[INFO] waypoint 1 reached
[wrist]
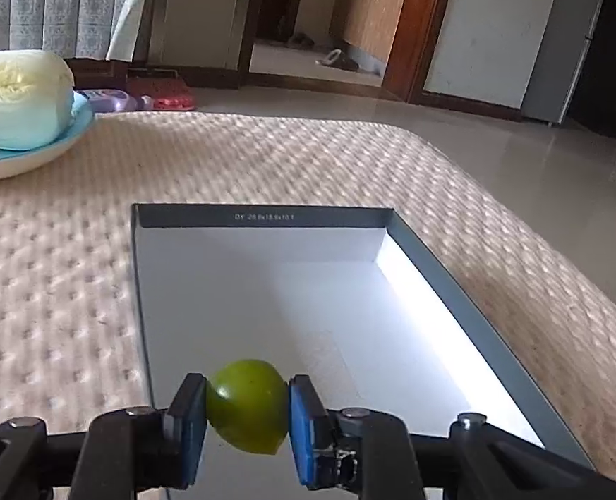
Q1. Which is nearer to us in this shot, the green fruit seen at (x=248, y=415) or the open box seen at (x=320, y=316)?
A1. the green fruit

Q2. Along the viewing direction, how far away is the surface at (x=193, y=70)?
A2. 209.6 centimeters

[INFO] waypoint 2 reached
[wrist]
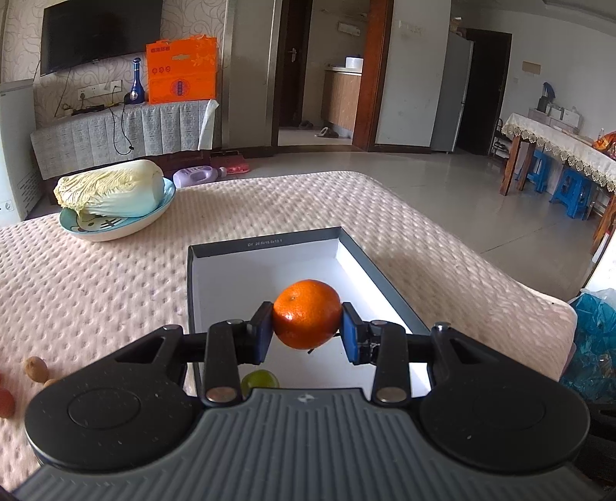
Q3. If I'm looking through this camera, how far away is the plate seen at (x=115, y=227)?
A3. 31.1 centimeters

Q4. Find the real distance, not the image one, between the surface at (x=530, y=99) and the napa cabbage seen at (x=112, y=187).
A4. 447.6 centimeters

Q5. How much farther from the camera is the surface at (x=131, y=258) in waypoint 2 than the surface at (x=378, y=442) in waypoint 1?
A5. 22.0 centimeters

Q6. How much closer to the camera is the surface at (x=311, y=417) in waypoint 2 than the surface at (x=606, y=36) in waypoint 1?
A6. 321.4 centimeters

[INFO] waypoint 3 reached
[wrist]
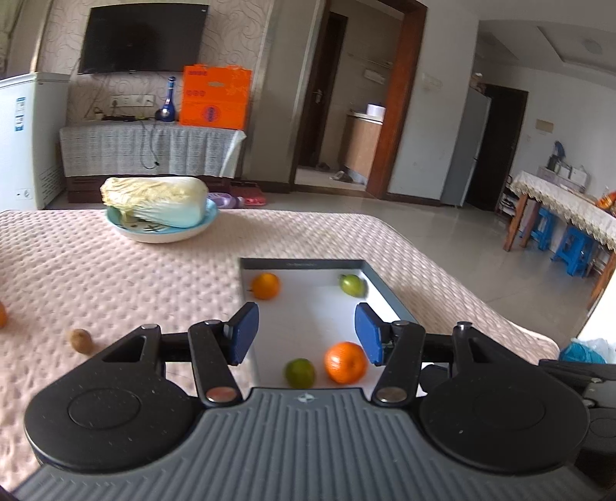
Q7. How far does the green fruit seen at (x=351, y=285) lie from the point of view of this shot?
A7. 36.9 centimeters

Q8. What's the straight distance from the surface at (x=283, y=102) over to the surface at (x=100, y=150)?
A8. 136.0 centimeters

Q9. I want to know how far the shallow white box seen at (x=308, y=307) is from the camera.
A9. 33.7 centimeters

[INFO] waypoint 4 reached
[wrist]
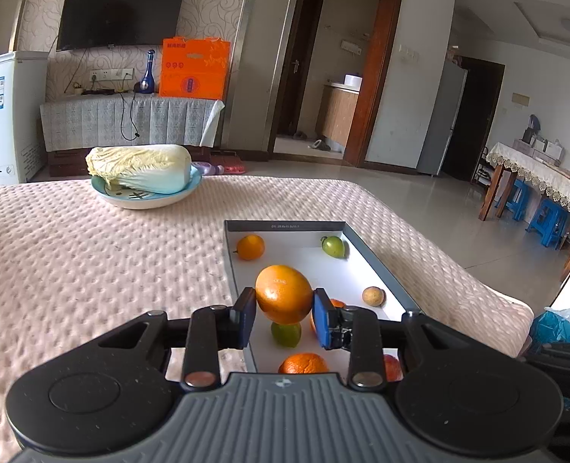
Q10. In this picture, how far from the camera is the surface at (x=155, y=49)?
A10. 152.8 centimeters

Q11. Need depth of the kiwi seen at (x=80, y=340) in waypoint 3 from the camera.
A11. 19.1 centimeters

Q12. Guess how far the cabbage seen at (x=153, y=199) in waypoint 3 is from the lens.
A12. 40.8 centimeters

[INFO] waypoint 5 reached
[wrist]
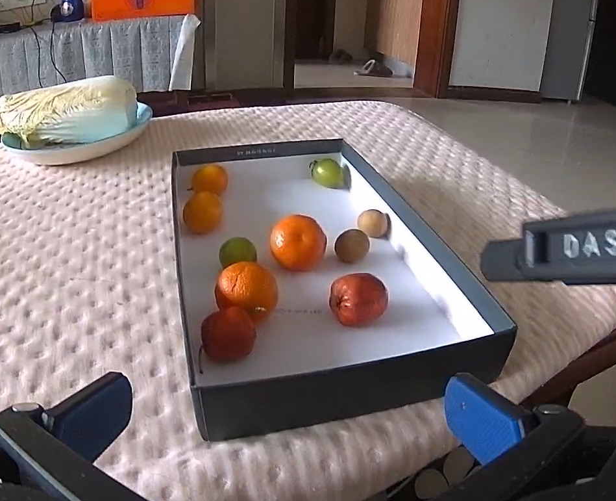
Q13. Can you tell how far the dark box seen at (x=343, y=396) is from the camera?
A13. 22.8 centimeters

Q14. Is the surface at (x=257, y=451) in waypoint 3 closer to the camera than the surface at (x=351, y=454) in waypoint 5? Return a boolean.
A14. true

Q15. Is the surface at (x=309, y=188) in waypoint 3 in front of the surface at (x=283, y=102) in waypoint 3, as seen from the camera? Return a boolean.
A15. false

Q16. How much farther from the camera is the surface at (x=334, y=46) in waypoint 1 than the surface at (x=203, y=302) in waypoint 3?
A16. 320.0 centimeters

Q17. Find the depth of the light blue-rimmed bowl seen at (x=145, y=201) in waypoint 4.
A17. 38.0 centimeters

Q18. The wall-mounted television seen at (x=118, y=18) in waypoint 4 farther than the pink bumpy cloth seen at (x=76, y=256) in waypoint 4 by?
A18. 97.7 centimeters

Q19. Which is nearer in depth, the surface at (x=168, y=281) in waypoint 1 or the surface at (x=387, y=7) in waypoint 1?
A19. the surface at (x=168, y=281) in waypoint 1

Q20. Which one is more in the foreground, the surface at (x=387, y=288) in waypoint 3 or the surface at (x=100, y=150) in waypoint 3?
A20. the surface at (x=387, y=288) in waypoint 3

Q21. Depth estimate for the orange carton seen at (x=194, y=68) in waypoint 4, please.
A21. 140.8 centimeters

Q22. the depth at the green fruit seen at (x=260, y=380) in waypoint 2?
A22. 17.7 centimeters

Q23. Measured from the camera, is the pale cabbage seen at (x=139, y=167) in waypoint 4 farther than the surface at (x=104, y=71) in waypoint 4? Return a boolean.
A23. false

